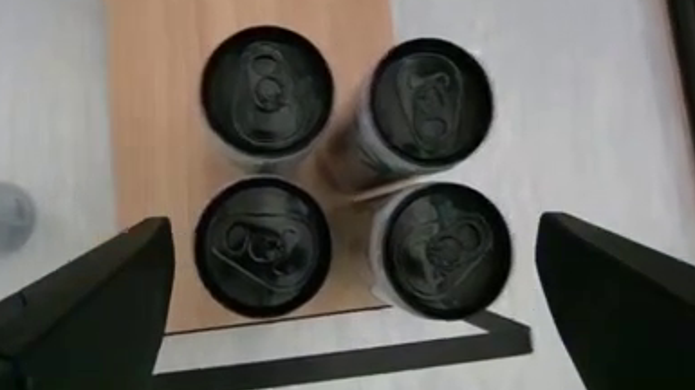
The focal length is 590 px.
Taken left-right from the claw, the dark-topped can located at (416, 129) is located 3.6 centimeters to the right.
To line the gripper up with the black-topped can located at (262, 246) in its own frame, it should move 2.5 centimeters to the left and 5.8 centimeters down.
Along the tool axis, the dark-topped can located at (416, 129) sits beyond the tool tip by 13.3 centimeters.
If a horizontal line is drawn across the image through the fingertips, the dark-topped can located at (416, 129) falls above it.
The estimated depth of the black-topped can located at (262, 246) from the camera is 22.7 centimeters.
